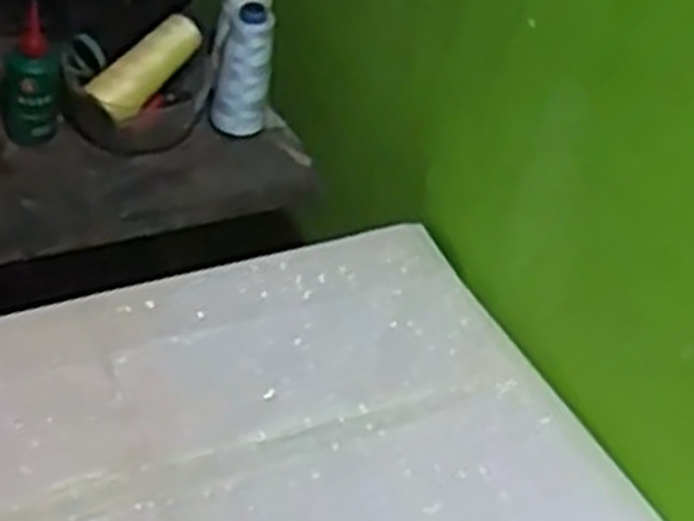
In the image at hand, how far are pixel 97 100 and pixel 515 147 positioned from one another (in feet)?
1.053

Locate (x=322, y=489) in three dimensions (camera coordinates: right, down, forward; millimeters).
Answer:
(-16, 140, 732)

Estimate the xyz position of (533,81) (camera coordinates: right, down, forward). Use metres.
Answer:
(0.122, -0.119, 0.799)

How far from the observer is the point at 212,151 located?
96.2cm

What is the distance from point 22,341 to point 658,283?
401mm

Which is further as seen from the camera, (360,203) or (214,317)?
(360,203)

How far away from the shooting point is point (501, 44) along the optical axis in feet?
2.656

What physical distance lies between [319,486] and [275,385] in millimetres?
77

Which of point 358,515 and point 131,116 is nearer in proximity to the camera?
point 358,515

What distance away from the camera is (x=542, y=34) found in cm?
77.3

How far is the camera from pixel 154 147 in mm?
933

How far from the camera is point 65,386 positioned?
0.735 metres

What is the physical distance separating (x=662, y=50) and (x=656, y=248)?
0.120m

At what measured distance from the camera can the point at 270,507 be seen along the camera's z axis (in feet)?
2.359

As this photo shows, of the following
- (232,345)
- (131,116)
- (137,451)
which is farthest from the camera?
(131,116)

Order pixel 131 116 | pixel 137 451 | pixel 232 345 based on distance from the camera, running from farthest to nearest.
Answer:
1. pixel 131 116
2. pixel 232 345
3. pixel 137 451

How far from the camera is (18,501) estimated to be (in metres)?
0.685

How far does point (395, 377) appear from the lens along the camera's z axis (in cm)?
80.3

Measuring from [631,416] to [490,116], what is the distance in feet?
0.738

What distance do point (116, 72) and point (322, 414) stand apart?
1.083 ft

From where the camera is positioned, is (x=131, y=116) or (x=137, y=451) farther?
(x=131, y=116)

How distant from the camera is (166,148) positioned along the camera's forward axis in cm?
93.8

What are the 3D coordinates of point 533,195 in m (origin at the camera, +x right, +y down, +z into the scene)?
(0.128, -0.046, 0.842)
